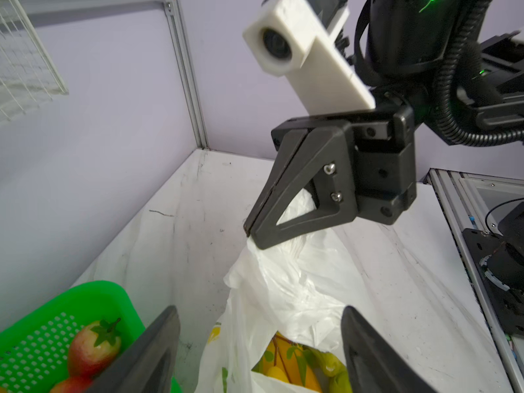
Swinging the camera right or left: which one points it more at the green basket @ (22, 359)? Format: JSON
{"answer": "left"}
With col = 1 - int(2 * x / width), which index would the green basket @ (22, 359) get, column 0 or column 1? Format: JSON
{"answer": "column 1"}
